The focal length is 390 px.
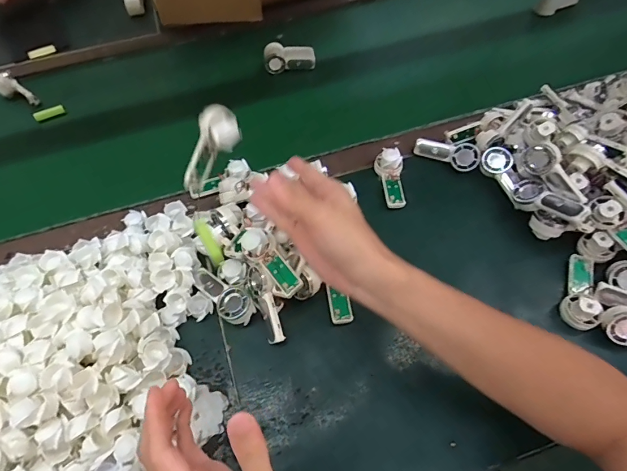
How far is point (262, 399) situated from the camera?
43.2 cm

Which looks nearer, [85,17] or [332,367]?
[332,367]

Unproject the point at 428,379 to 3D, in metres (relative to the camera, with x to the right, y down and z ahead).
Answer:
(0.125, 0.158, 0.445)

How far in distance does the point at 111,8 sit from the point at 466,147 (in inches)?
35.87

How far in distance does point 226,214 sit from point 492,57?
72.3cm

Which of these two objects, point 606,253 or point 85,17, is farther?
point 85,17

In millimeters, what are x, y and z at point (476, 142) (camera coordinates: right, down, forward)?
(239, -138, 593)

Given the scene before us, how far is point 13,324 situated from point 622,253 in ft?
2.24

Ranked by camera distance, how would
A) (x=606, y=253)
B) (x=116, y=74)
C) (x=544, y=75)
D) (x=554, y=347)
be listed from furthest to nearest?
(x=544, y=75)
(x=116, y=74)
(x=606, y=253)
(x=554, y=347)

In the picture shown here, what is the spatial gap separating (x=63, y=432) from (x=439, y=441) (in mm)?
374

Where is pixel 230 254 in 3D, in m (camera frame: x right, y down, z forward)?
(-0.101, 0.022, 0.469)

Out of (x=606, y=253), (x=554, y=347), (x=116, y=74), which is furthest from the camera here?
(x=116, y=74)

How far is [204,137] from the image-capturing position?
0.43 meters

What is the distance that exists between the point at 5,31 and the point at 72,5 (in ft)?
0.76

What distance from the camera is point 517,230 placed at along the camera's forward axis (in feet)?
1.77

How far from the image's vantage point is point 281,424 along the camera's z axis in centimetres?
41.9

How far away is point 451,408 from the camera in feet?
1.41

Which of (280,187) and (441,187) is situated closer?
(280,187)

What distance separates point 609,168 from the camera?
489mm

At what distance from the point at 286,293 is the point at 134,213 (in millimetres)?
267

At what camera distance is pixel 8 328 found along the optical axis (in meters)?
0.39

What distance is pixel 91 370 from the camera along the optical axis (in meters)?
0.40

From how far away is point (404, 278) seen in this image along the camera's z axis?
32.5 centimetres
